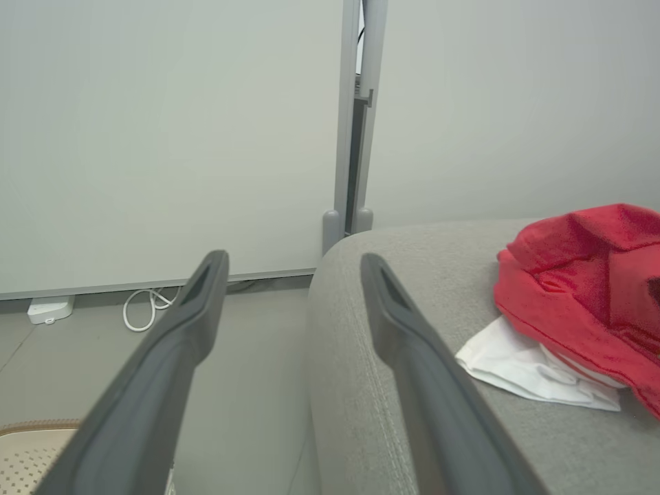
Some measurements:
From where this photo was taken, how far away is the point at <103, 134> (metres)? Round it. 0.60
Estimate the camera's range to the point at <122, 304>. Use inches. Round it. 33
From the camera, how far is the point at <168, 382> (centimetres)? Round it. 6
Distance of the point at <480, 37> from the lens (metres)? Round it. 0.65
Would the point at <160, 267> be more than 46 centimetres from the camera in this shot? yep
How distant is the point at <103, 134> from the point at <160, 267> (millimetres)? 324
